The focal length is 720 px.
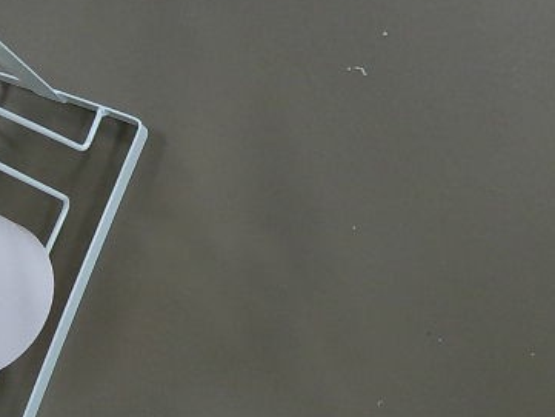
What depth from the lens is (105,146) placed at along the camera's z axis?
1.373 ft

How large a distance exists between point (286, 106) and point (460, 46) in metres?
0.104

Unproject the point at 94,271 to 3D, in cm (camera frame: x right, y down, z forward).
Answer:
(-10.4, 3.6, 40.5)

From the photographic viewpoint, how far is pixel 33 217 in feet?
1.357

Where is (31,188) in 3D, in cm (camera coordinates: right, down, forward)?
(-14.4, -1.2, 41.7)

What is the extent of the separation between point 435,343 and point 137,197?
0.608ft

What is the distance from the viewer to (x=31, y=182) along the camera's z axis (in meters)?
0.361

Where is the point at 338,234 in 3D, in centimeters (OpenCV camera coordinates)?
(3.4, 1.5, 39.7)

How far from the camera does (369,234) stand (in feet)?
1.296

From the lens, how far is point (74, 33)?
1.435 ft

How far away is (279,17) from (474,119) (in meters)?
0.128

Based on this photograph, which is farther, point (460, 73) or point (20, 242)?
point (460, 73)

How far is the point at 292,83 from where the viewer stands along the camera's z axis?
0.418 meters

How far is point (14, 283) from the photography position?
29.6 cm

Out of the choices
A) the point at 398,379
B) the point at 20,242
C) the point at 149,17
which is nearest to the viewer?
the point at 20,242

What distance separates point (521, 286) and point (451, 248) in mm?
42

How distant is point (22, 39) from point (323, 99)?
0.619 ft

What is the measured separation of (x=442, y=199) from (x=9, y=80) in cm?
26.3

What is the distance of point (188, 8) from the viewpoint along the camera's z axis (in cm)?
43.4

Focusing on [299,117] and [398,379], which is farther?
[299,117]

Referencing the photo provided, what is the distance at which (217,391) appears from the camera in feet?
1.260

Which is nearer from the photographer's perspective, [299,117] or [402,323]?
[402,323]

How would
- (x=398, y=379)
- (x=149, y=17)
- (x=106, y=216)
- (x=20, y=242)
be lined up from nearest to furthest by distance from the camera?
(x=20, y=242) < (x=398, y=379) < (x=106, y=216) < (x=149, y=17)
